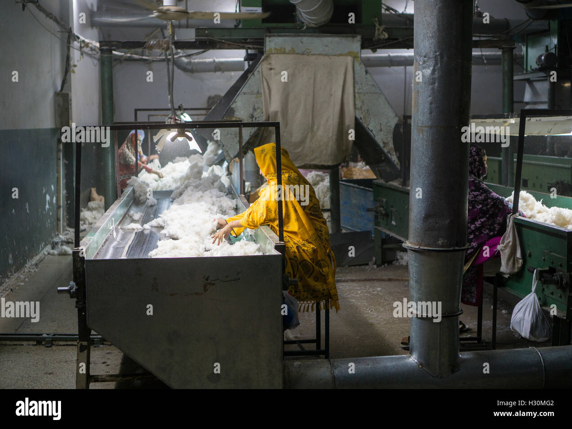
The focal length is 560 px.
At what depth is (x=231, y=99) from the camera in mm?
7092

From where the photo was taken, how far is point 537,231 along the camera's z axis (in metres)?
3.93

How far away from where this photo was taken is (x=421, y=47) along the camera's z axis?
321cm

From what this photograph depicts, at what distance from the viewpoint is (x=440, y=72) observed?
3162 millimetres

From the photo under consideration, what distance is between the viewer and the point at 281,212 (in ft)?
11.3

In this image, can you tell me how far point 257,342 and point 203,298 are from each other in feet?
1.32

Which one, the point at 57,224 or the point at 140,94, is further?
the point at 140,94

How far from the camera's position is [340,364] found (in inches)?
137

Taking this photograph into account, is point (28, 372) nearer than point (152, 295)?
No

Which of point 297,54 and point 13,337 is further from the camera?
point 297,54

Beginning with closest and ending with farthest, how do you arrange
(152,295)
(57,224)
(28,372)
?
(152,295), (28,372), (57,224)

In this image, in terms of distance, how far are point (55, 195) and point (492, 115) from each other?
6.42 m

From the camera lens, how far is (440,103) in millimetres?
3191

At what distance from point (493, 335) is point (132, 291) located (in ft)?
9.28

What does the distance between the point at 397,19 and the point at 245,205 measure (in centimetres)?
491

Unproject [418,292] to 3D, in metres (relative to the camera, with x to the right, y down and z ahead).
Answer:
(0.81, 0.47, 3.39)

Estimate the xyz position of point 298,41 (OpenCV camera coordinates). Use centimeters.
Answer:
(15, -213, 685)

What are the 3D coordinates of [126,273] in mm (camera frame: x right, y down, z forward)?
(-874, 325, 3045)

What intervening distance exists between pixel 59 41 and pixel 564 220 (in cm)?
766

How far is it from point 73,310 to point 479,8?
10044 mm

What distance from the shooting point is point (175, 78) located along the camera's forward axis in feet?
41.3

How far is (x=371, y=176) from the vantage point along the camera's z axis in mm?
11199

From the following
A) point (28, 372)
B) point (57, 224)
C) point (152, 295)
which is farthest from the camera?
point (57, 224)
